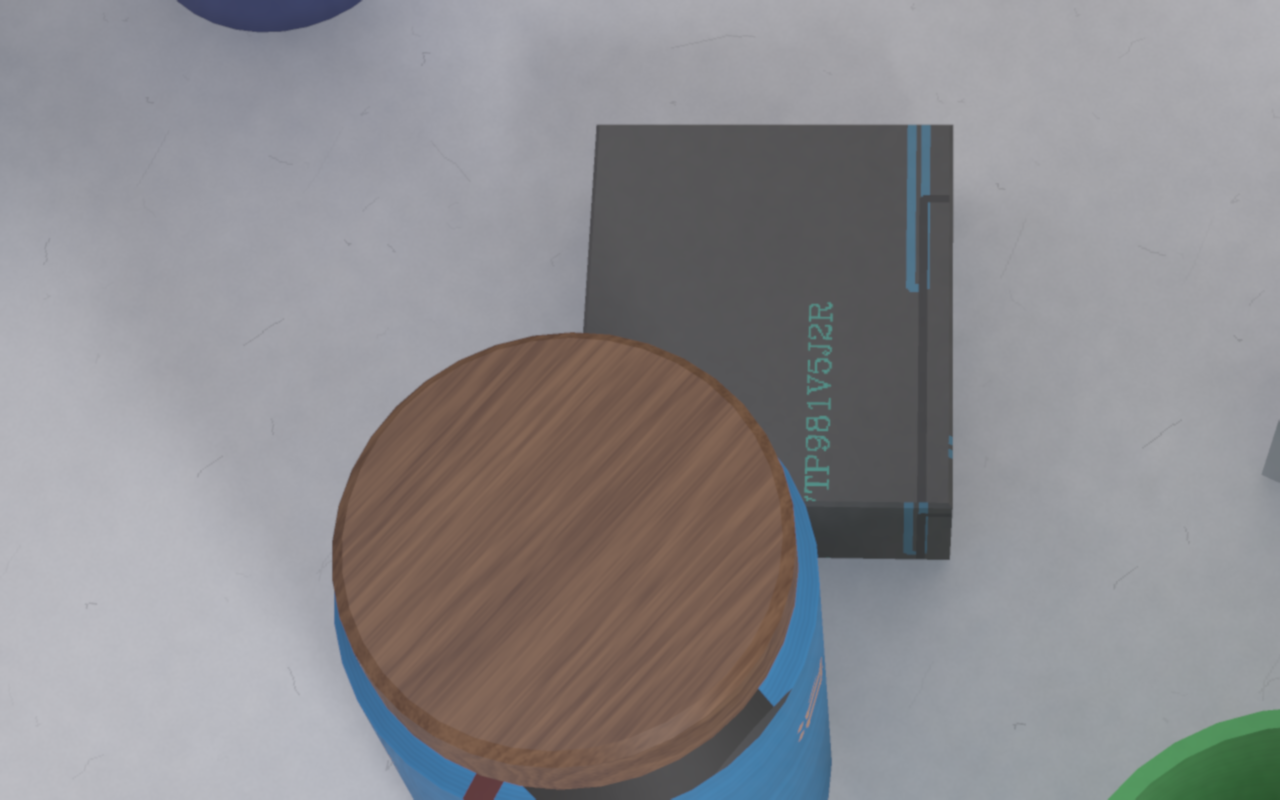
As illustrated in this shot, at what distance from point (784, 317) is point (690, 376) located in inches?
4.30

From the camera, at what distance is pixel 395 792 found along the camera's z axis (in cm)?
52.2

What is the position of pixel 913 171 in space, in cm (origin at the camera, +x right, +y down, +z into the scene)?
(5.4, -4.5, 53.6)

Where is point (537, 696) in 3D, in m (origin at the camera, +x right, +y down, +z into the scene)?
(-0.015, 0.044, 0.399)

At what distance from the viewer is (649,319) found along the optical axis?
52.8 centimetres

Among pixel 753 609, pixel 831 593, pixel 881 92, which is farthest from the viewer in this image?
pixel 881 92

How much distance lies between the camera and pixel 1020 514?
1.754 ft

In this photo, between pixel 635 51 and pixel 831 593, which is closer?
pixel 831 593

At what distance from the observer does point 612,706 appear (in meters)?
0.397

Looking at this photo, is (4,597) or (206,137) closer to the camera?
(4,597)

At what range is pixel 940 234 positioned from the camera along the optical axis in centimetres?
53.0

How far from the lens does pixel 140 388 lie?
563mm

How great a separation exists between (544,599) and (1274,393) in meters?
0.198

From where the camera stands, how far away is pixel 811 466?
0.512 m

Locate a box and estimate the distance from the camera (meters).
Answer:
(799, 302), 0.526 meters

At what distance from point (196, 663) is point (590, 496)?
0.153 meters

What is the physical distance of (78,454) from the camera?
0.558 meters

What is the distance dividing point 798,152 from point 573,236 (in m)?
0.056
